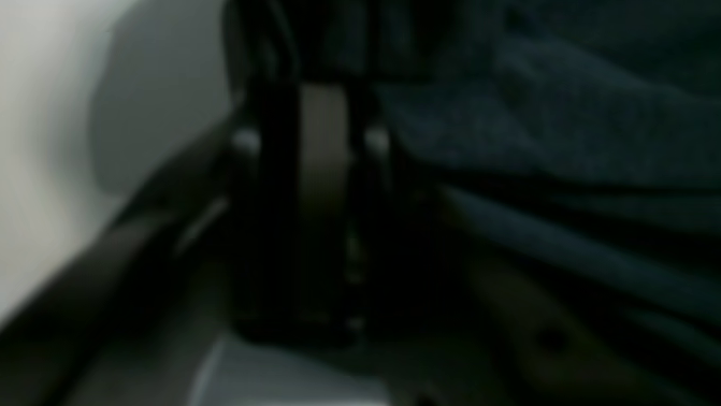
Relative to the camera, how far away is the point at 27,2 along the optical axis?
120 millimetres

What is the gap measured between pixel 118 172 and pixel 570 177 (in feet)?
0.359

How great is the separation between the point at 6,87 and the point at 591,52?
148 millimetres

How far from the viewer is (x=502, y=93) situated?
0.497 feet

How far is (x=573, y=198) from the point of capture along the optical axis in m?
0.156

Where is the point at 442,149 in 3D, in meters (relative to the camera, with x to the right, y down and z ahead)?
(0.019, -0.013, 0.142)

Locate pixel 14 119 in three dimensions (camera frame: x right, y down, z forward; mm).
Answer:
(-75, -18, 118)

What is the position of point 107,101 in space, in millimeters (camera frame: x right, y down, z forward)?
(-57, -23, 125)

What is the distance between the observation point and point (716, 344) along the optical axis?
0.540 feet

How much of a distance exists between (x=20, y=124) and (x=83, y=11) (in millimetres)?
29

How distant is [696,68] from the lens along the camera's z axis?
176mm

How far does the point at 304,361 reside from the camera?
0.136m

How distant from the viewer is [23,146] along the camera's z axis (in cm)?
11.8

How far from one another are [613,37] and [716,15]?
36 millimetres

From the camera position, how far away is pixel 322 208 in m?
0.099

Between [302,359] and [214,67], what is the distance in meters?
0.071

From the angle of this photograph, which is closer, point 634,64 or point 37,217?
point 37,217

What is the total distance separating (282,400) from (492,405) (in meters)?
0.079

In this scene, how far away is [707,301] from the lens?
0.164 meters
